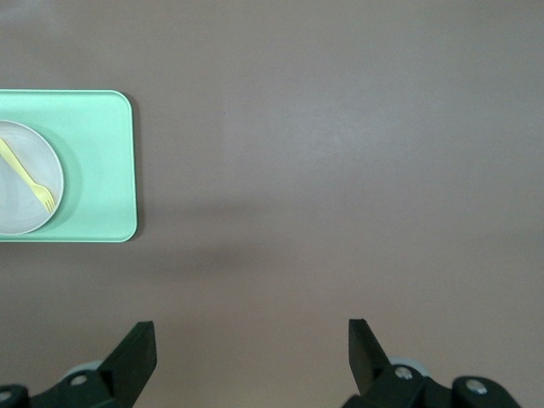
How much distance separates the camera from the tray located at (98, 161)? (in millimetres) Around 579 mm.
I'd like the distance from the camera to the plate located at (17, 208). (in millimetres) Around 587 mm.
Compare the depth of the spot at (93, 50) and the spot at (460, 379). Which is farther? The spot at (93, 50).
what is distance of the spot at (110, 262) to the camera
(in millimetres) Around 604 mm.
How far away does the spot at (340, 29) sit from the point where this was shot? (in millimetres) Around 551 mm.
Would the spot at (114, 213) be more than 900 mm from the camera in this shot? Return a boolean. False
